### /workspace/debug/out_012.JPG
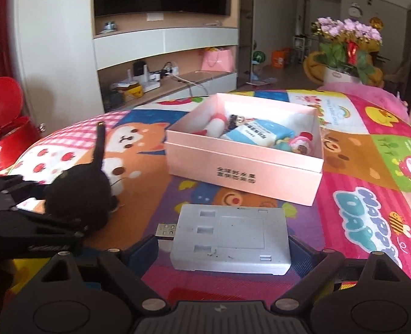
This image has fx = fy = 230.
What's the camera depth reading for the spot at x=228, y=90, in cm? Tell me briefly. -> About 239.6 cm from the camera.
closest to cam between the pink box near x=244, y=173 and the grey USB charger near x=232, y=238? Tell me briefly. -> The grey USB charger, it seems.
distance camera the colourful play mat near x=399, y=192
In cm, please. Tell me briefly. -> The depth is 29.8 cm.
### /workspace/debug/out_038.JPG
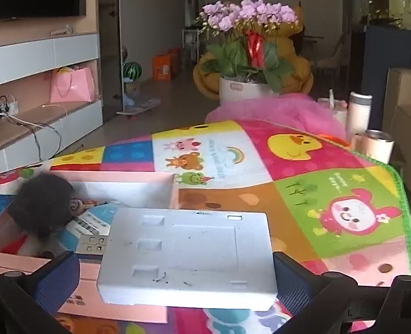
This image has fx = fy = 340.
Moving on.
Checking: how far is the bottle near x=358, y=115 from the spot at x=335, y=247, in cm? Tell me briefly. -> roughly 59.0 cm
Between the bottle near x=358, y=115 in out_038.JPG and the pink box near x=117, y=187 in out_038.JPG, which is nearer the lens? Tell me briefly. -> The pink box sits closer.
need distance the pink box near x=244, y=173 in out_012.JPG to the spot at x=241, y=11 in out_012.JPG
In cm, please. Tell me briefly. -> About 269.6 cm, straight-line.
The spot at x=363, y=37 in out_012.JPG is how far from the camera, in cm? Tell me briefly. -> Somewhere near 84.5 cm.
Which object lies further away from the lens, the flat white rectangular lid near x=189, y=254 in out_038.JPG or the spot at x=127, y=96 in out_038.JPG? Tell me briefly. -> The spot at x=127, y=96 in out_038.JPG is further away.
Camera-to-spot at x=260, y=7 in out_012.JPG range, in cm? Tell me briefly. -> 292.7 cm from the camera.
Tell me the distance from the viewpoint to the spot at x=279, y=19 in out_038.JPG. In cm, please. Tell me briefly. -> Its depth is about 122.8 cm.
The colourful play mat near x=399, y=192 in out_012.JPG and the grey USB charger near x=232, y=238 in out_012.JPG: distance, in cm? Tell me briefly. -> Around 38.1 cm.
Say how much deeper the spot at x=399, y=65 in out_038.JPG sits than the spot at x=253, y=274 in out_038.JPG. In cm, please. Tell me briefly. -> Around 183.4 cm, I think.
